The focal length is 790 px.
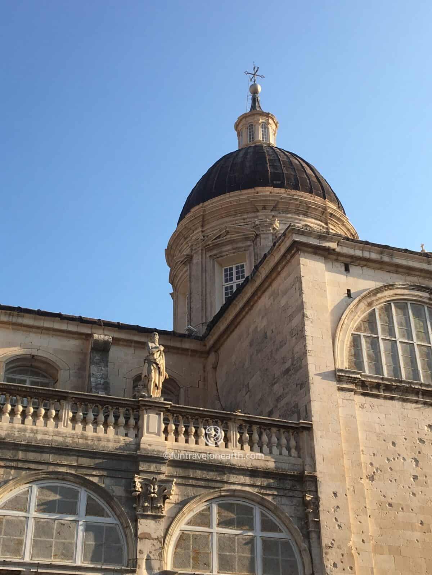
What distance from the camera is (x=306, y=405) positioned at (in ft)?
56.3

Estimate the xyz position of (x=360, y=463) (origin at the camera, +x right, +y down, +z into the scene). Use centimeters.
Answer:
(308, 376, 1678)

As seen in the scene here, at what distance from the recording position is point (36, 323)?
2166cm

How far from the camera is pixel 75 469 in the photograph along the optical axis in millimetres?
14930

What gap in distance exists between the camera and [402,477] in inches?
670

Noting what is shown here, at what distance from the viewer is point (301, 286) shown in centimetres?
1861

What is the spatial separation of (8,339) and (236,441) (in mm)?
8044

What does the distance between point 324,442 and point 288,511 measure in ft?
5.49

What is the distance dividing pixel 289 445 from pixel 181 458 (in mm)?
2488

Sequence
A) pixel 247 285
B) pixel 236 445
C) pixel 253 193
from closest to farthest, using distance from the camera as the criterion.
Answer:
pixel 236 445, pixel 247 285, pixel 253 193

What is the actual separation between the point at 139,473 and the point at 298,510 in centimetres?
338

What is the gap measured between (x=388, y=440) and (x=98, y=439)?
21.2 ft

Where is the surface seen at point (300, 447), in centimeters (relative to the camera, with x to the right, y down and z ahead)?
(180, 342, 1672)

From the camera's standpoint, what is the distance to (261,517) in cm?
1577

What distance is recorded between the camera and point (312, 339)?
704 inches

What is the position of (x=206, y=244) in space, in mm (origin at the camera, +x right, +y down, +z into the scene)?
(-356, -1667, 30438)

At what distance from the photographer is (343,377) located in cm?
1767

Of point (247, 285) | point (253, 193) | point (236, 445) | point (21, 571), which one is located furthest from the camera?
point (253, 193)

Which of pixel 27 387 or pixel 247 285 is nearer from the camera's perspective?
pixel 27 387

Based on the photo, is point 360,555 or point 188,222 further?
point 188,222

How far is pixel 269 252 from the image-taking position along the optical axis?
2038 cm

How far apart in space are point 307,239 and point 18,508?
9237 millimetres

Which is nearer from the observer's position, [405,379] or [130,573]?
[130,573]
